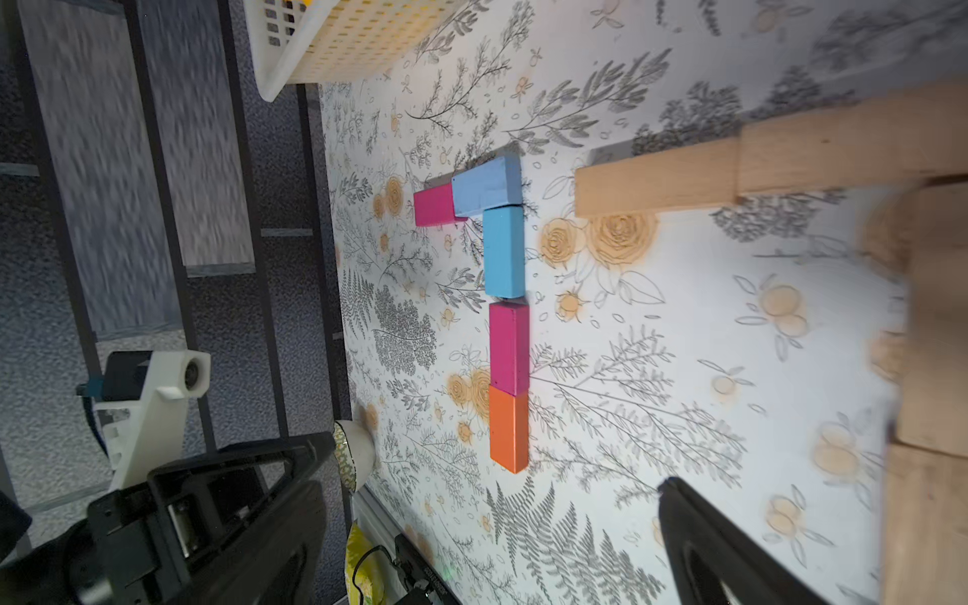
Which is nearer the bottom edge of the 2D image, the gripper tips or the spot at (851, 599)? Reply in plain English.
The spot at (851, 599) is closer to the bottom edge than the gripper tips.
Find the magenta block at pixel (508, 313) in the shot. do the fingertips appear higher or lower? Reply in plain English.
In the shot, the fingertips appear lower than the magenta block at pixel (508, 313).
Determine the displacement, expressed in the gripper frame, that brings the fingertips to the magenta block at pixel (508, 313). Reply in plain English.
Using the gripper's own axes, the move from the fingertips to the magenta block at pixel (508, 313) is 1.3 cm to the right, 2.5 cm down and 15.1 cm forward.
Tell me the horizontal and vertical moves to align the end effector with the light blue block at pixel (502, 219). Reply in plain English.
Depth aside, aligning with the light blue block at pixel (502, 219) needs a move of 0.8 cm to the right and 3.2 cm up.
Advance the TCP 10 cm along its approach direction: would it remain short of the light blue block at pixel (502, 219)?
yes
